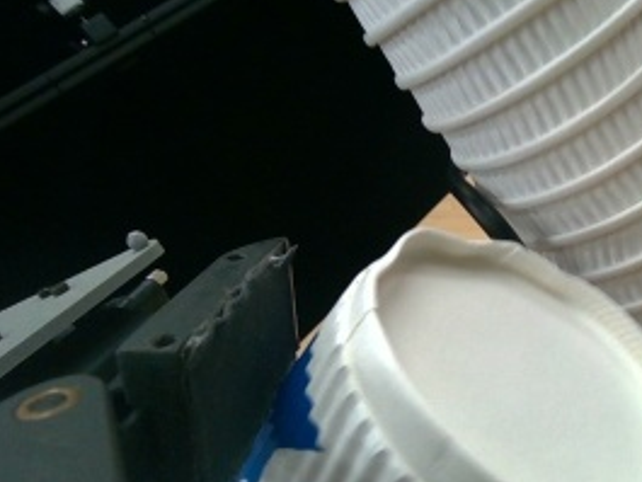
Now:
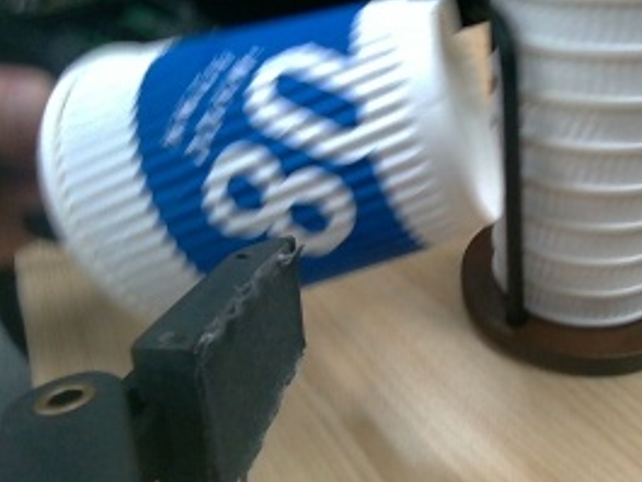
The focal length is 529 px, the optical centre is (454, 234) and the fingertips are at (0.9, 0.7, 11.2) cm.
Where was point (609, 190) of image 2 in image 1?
out of view
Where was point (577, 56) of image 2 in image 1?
[529, 155]
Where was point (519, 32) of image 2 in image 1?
[454, 165]
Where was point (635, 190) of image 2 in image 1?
out of view
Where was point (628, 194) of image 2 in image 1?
out of view
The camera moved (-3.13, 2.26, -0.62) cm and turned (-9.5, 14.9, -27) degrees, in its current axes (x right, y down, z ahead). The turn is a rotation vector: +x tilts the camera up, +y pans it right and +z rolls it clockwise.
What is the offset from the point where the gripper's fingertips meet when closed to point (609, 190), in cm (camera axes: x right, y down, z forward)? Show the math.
Match in image 1: out of view, so can't triangulate
Depth by eye ≈ 16.8 cm
Right of the camera = (x − centre x) × depth / focal length = (609 − 454) × 16.8 / 529 = 4.9 cm
Down from the camera = (y − centre y) × depth / focal length = (190 − 234) × 16.8 / 529 = -1.4 cm
Offset = (right, down, depth) − fingertips = (4.9, -1.4, 16.8) − (0.9, 0.7, 11.2) = (4.0, -2.1, 5.6) cm
If I closed now, would that point be between the fingertips? no
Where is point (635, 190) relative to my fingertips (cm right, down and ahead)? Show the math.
Match in image 1: out of view, so can't triangulate
Depth by eye ≈ 16.9 cm
Right of the camera = (x − centre x) × depth / focal length = (635 − 454) × 16.9 / 529 = 5.8 cm
Down from the camera = (y − centre y) × depth / focal length = (190 − 234) × 16.9 / 529 = -1.4 cm
Offset = (right, down, depth) − fingertips = (5.8, -1.4, 16.9) − (0.9, 0.7, 11.2) = (4.9, -2.1, 5.7) cm
If I closed now, would that point be between the fingertips? no
